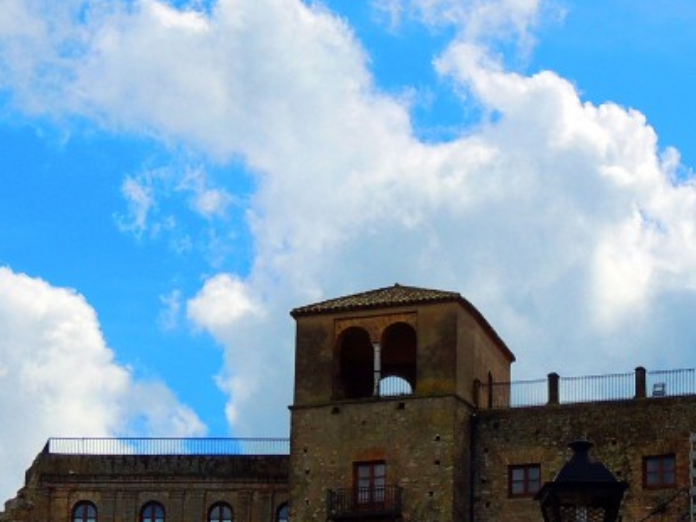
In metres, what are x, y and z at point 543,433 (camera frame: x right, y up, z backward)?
(4.63, -4.09, -52.58)

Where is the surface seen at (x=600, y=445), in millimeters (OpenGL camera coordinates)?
(5901, -4313, -51794)

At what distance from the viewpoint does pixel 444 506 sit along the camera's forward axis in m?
51.6

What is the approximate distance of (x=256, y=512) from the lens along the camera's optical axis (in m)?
56.5

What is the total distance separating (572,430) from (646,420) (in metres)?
1.85

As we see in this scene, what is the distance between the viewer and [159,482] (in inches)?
2248

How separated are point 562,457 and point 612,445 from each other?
125cm

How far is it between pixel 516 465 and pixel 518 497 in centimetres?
80

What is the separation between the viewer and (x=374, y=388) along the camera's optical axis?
180 ft

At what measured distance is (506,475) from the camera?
5269 cm

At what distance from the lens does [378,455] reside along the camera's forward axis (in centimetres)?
5266

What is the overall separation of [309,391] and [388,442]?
102 inches

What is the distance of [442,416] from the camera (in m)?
52.3

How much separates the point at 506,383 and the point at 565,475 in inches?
1533

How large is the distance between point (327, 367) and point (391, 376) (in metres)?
2.49

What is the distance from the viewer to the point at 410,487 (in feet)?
171

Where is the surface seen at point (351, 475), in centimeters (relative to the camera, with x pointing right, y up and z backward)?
(9, -507, -5282)

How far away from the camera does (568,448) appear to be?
52908 mm
